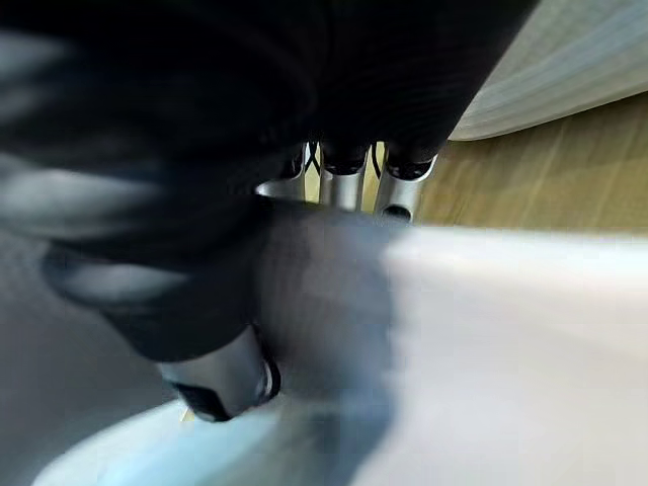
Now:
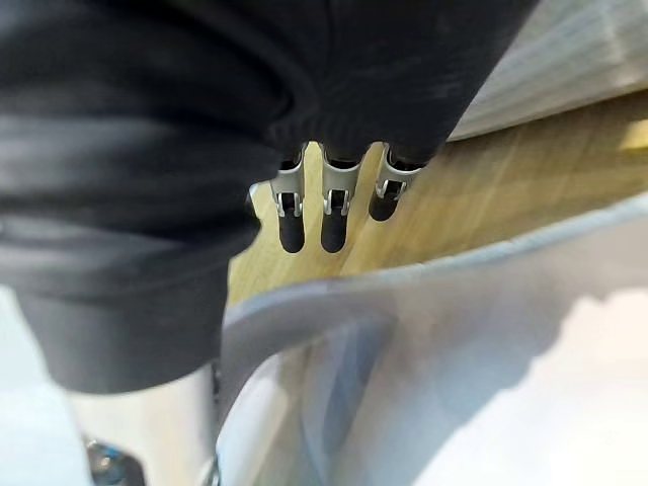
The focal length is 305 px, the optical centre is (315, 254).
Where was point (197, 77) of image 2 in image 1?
on the gripper
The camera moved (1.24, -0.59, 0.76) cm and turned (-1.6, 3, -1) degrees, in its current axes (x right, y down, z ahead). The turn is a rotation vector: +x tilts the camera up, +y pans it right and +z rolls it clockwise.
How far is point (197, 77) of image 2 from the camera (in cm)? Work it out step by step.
In image 1: it moves with the camera, so can't triangulate
Depth: about 4.0 cm
